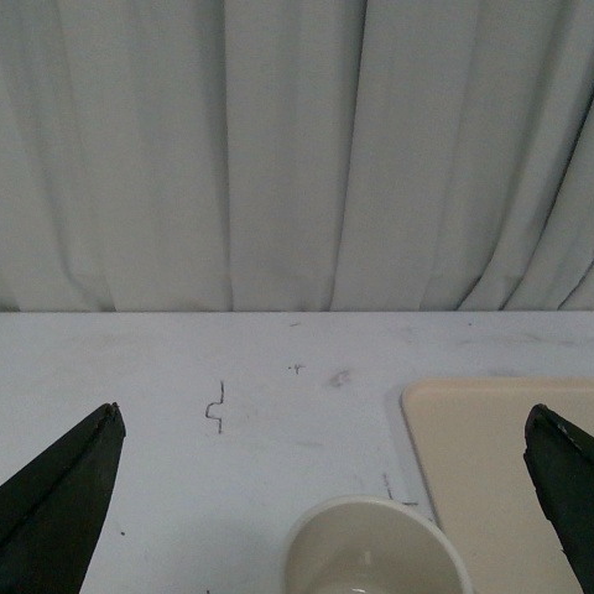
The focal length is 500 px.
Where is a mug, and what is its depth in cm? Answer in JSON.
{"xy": [359, 543], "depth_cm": 29.5}
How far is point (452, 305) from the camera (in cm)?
61.8
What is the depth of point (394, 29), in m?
0.416
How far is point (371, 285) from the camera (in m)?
0.585
